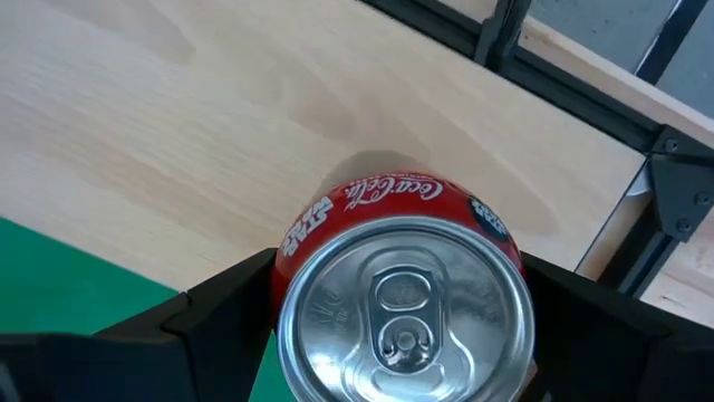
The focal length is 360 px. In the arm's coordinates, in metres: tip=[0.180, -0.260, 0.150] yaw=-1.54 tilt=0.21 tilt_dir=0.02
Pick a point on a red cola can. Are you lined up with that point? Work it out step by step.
Red cola can: pixel (402, 302)
Where the gripper would land: (395, 265)
Gap right in the picture ≈ -0.001 m
Gap up in the picture ≈ 0.001 m
Picture right, in the arm's axes = (cos(yaw), sin(yaw)) = (cos(-1.54), sin(-1.54)) = (0.031, -1.000)
Picture up, in the arm's axes = (-sin(yaw), cos(yaw)) = (1.000, 0.031)
Move = gap right × picture right + gap up × picture up = -0.001 × (0.031, -1.000) + 0.001 × (1.000, 0.031) = (0.001, 0.001) m
Target = tip + move = (0.180, -0.260) + (0.001, 0.001) = (0.181, -0.259) m
Distance to move = √(0.001² + 0.001²) = 0.001 m
Lined up (within 0.02 m)? 0.001 < 0.02, so yes
